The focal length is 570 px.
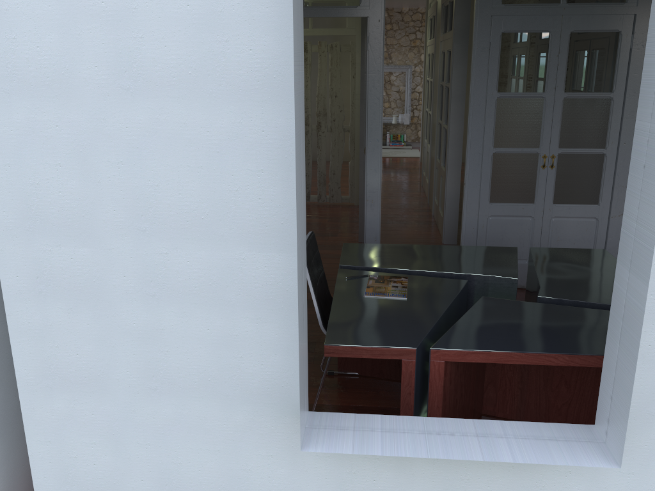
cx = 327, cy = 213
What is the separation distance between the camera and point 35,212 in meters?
1.83

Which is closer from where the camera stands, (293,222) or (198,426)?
(293,222)

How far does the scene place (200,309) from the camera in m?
1.87

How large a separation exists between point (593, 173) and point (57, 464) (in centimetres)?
412

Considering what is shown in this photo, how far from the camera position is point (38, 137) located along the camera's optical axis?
1769 millimetres

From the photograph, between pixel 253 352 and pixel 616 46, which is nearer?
pixel 253 352

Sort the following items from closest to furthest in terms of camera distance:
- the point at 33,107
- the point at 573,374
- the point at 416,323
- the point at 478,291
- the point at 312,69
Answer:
the point at 33,107
the point at 416,323
the point at 573,374
the point at 478,291
the point at 312,69

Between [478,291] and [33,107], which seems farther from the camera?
[478,291]

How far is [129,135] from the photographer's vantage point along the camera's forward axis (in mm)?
1743

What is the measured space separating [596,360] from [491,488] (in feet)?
2.52

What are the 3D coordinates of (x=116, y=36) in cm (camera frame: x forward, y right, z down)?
(167, -62, -52)

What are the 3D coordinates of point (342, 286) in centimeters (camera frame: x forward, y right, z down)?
(309, 8, 40)

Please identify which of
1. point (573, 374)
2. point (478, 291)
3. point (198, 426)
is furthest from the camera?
point (478, 291)

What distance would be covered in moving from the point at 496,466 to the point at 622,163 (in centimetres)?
328

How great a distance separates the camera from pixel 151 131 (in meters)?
1.73

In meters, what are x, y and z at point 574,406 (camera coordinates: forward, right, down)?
(2.89, 1.26, 0.98)

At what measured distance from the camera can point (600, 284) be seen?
122 inches

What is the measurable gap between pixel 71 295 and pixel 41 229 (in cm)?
24

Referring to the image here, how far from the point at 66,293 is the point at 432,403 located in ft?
5.12

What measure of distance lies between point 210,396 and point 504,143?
10.9ft

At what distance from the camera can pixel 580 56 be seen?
428cm

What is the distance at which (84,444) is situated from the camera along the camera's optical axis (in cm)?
205

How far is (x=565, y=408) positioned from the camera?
2908 mm
